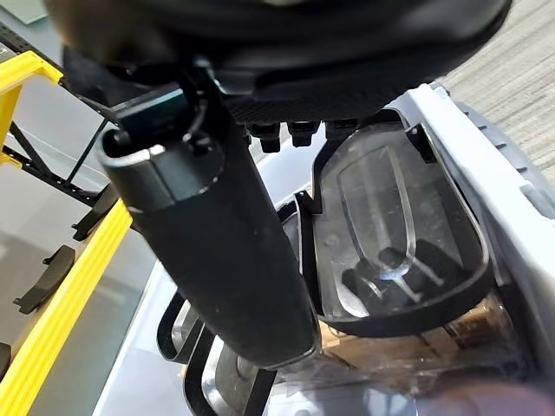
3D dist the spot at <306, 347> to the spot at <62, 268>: 77 cm
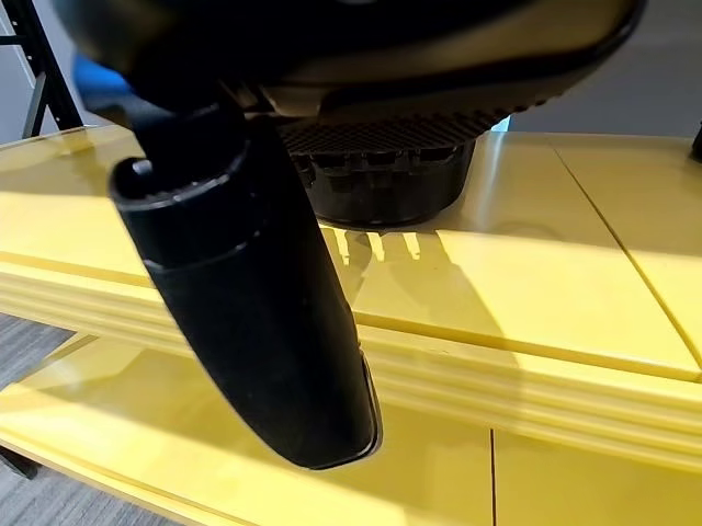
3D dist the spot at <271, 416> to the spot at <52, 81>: 90 cm
